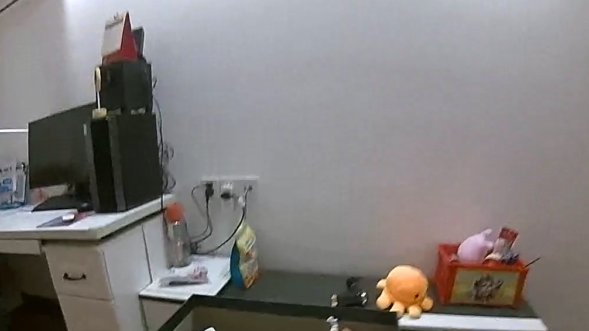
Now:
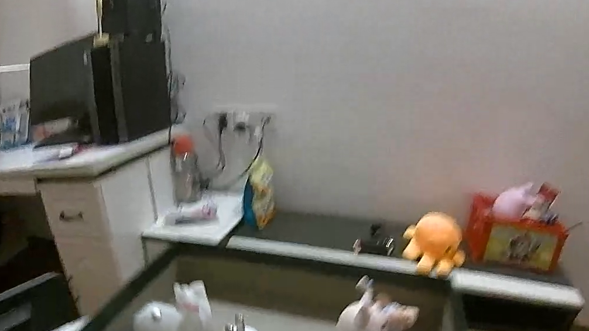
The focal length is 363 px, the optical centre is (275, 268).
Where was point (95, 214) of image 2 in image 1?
[97, 276]
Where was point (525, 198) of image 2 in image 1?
[486, 242]
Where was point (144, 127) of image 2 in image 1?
[140, 196]
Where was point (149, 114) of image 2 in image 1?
[143, 184]
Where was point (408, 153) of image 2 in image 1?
[377, 212]
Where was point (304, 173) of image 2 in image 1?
[284, 236]
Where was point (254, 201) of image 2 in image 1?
[241, 263]
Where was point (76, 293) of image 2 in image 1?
out of view
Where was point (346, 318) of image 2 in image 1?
out of view
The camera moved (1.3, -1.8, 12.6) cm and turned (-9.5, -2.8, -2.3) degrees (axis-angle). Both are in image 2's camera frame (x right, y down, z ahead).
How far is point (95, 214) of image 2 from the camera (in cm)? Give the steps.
Same point in image 1: (97, 276)
Lens distortion: too large to triangulate
Depth by eye: about 97.9 cm
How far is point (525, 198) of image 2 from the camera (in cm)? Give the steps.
Same point in image 1: (486, 242)
Lens distortion: too large to triangulate
Depth by eye: about 91.5 cm
